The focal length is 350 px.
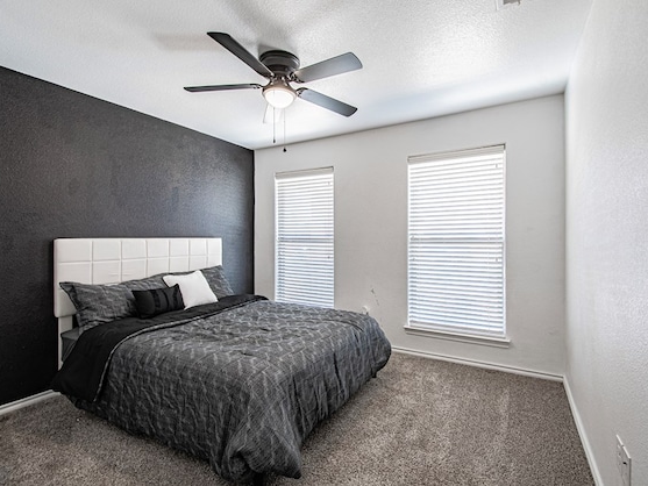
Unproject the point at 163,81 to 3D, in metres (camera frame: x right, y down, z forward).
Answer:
(-1.30, -1.31, 2.86)

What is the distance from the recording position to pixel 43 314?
9.44 feet

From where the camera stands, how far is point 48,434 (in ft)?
7.62

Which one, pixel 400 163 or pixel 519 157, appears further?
pixel 400 163

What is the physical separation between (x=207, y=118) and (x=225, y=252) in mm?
1681

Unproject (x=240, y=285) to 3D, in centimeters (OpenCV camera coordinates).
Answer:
(-114, 58, 478)

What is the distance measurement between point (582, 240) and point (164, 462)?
9.48 feet

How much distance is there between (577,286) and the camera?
2368 millimetres

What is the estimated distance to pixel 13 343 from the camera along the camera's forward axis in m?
2.72

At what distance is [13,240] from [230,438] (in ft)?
7.76

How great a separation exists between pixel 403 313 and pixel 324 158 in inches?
82.9

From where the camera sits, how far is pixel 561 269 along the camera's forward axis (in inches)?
120

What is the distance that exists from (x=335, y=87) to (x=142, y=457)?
2960 millimetres

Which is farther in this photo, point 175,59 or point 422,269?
point 422,269

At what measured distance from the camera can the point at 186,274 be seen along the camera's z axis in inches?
141

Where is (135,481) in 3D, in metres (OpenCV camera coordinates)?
(-0.99, 1.26, 1.85)

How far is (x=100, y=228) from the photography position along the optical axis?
324 centimetres

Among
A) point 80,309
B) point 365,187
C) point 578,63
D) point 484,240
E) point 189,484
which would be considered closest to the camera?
point 189,484

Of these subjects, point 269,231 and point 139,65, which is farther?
point 269,231

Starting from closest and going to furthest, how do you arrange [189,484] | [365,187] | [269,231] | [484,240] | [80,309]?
[189,484] < [80,309] < [484,240] < [365,187] < [269,231]

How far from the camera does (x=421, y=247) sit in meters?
3.73

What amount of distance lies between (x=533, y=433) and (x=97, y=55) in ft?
12.8

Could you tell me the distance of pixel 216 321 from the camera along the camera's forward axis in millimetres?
2855
